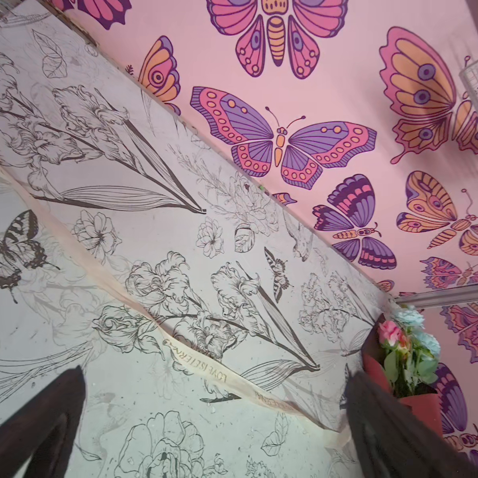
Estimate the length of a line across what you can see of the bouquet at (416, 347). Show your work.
True size ≈ 13.2 cm
Endpoints: (387, 353), (439, 344)
Apparent size = √((439 − 387)² + (353 − 344)²) = 53 px
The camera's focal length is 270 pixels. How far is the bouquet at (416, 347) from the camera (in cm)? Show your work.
Distance from the camera = focal length × true size ÷ apparent size = 270 × 13.2 ÷ 53 = 67.2 cm
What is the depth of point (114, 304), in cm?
30.1
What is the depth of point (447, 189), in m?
0.532
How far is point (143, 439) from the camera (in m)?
0.277
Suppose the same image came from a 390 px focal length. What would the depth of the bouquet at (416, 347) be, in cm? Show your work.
Distance from the camera = focal length × true size ÷ apparent size = 390 × 13.2 ÷ 53 = 97.1 cm
